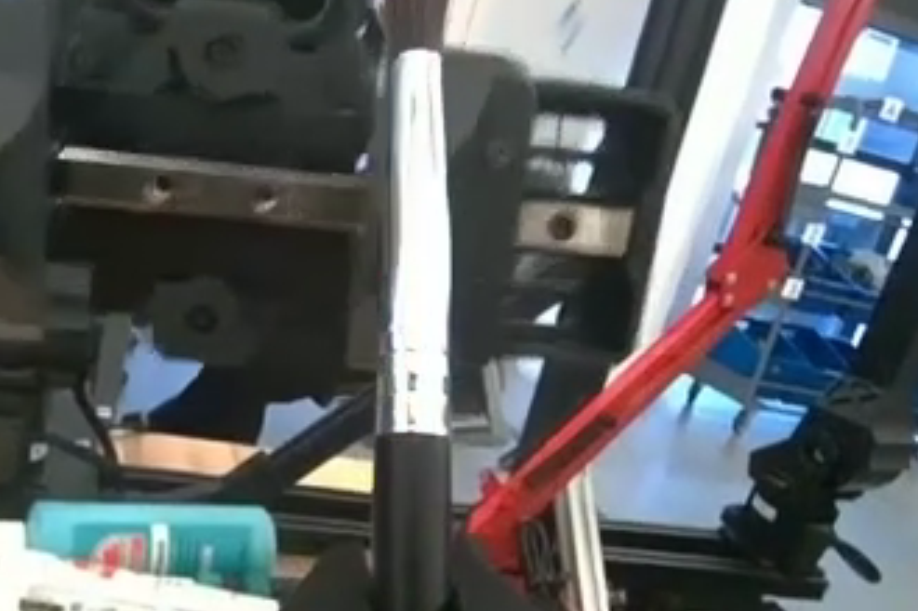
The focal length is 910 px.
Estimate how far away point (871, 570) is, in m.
0.738
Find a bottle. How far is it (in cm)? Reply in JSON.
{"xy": [174, 539], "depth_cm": 50.2}
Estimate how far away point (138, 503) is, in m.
0.517
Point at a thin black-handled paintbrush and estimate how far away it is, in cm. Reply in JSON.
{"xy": [408, 511], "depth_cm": 9.0}
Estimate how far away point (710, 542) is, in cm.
74.7
